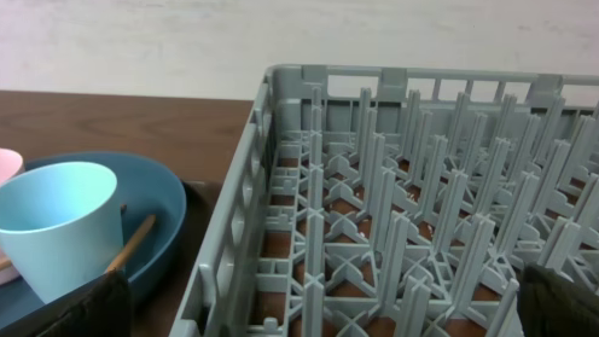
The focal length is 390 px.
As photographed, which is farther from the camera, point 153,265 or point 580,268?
point 580,268

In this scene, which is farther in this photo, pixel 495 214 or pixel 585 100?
pixel 585 100

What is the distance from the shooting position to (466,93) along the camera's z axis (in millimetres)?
419

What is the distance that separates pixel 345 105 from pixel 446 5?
21.6 cm

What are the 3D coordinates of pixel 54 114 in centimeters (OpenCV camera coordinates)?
(-35.0, -7.8, 57.2)

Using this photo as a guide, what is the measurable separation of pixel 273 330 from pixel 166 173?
0.555 ft

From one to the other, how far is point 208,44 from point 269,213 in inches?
12.89

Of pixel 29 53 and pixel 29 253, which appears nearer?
pixel 29 253

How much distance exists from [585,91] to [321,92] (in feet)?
1.340

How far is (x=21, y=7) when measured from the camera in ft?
1.881

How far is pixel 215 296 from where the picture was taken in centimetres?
19.6

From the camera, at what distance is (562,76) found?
42.2 cm

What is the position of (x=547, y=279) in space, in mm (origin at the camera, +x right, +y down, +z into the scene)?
(53, 24, 81)

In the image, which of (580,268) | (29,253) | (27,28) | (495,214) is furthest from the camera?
(27,28)

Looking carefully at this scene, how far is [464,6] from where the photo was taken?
52.6 cm

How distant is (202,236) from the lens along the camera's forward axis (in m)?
0.355

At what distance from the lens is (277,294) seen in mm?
295

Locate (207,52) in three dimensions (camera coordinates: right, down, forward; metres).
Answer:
(-0.138, -0.174, 0.588)

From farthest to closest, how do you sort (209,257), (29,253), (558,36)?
(558,36)
(29,253)
(209,257)

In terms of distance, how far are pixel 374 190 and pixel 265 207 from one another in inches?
4.03

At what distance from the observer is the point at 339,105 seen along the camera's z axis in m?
0.475

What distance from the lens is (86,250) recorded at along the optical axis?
25.2 cm

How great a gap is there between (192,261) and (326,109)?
0.787 ft
